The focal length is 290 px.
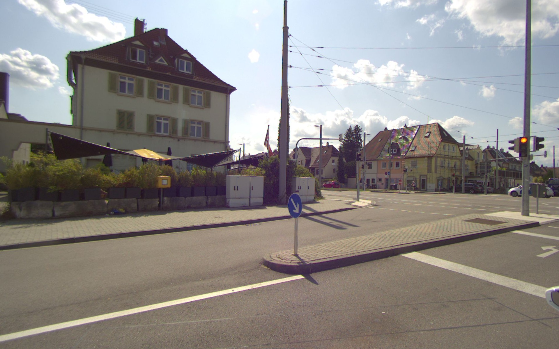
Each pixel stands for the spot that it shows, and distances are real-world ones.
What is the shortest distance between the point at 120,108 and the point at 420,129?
5296 cm

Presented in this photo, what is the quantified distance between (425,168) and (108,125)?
49610 mm

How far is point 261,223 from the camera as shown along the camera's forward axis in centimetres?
939

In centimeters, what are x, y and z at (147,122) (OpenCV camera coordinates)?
(-1208, -466, 2579)

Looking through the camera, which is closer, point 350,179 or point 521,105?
point 521,105

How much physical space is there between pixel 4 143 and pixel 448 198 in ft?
104

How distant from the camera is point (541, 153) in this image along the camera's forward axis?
3949 cm

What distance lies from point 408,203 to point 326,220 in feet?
28.8

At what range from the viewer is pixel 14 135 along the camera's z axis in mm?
21078

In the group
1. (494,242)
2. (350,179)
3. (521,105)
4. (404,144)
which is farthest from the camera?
(350,179)

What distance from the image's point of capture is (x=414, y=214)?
11395 millimetres

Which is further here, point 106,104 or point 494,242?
point 106,104

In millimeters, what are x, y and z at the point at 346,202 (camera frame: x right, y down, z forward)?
(3734, 1437, 16634)

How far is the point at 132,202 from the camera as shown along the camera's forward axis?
1139 cm

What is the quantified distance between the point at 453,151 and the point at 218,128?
47.4 meters

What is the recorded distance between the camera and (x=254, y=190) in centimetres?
1475

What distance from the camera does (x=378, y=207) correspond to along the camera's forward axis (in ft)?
47.3

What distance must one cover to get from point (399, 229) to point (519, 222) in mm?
4752

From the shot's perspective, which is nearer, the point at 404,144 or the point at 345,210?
the point at 345,210

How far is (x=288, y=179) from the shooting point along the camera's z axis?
1673cm

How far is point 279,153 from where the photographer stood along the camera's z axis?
51.9 feet

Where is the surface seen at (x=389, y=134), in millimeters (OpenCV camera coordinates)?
(20265, -7562, 53944)

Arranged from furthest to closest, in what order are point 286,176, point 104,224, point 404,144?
point 404,144, point 286,176, point 104,224
